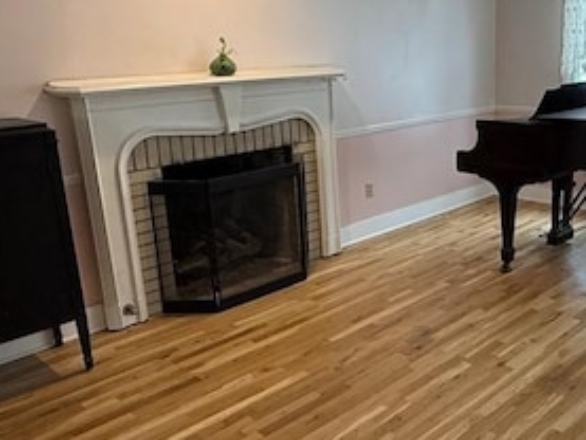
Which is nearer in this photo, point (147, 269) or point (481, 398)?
point (481, 398)

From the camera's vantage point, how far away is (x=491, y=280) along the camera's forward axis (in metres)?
3.72

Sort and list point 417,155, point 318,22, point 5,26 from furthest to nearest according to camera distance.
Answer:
point 417,155 → point 318,22 → point 5,26

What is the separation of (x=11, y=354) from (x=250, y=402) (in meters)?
1.33

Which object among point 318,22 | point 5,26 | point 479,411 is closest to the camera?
point 479,411

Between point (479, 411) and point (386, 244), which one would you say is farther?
point (386, 244)

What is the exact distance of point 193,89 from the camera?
3.52 meters

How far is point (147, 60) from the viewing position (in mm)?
3607

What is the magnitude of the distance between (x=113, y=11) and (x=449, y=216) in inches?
120

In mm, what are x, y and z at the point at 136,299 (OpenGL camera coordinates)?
(-811, -428, -3624)

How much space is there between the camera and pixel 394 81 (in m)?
4.79

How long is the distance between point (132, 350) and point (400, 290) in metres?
1.50

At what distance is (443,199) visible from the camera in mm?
5368

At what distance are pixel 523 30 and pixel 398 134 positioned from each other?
158 cm

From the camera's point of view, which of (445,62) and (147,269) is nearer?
(147,269)

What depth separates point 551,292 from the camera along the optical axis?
3441 millimetres

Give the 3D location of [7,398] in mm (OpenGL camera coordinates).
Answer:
(-1194, -770, -2997)

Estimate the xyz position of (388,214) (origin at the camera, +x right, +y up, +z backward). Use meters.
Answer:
(0.79, 0.04, -4.96)

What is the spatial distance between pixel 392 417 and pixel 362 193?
2.50 metres

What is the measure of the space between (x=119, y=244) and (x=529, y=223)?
310cm

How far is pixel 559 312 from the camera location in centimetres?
320

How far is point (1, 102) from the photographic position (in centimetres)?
320

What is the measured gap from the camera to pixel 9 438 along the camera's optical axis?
268cm
